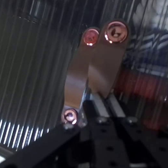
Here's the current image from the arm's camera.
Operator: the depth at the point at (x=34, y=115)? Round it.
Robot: Roughly 25 centimeters
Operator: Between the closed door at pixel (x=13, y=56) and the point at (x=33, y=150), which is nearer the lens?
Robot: The point at (x=33, y=150)
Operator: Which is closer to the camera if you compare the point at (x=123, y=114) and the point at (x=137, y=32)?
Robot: The point at (x=123, y=114)
